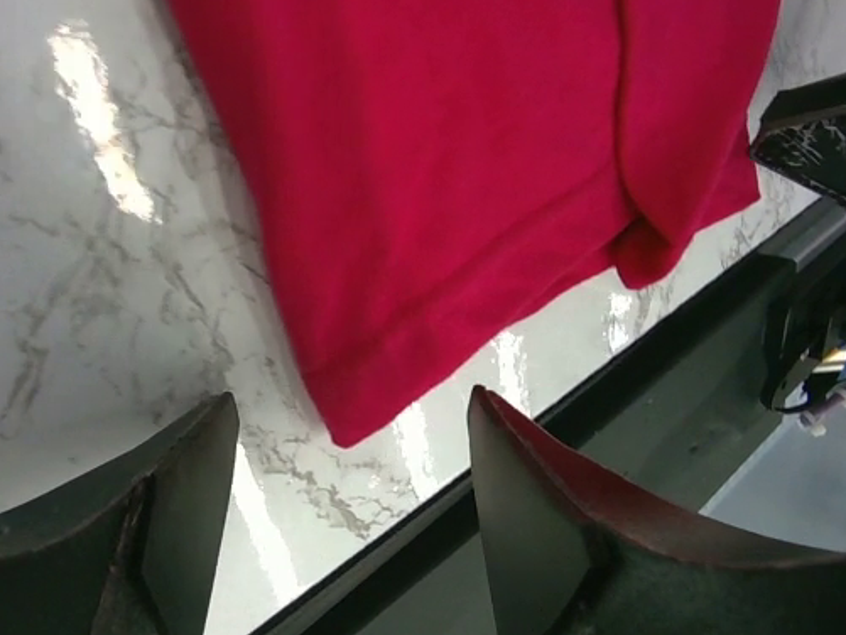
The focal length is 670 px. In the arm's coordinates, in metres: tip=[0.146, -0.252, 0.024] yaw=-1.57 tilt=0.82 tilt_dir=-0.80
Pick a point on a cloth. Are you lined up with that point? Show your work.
Cloth: pixel (482, 112)
Going straight down, the gripper lands at: (312, 387)
Offset right in the picture ≈ 0.053 m
Offset up in the picture ≈ 0.062 m
Picture right, in the arm's axes = (cos(yaw), sin(yaw)) = (cos(-1.57), sin(-1.57)) = (0.001, -1.000)
Picture up, in the arm's axes = (-sin(yaw), cos(yaw)) = (1.000, 0.001)
Move = offset right * picture right + offset up * picture up = 0.053 * (0.001, -1.000) + 0.062 * (1.000, 0.001) = (0.062, -0.053) m
Target = tip + move = (0.146, -0.252) + (0.062, -0.053) = (0.208, -0.305) m
Distance to move = sqrt(0.062^2 + (-0.053)^2) = 0.082 m
Lined up (within 0.02 m)? 0.082 >= 0.02, so no
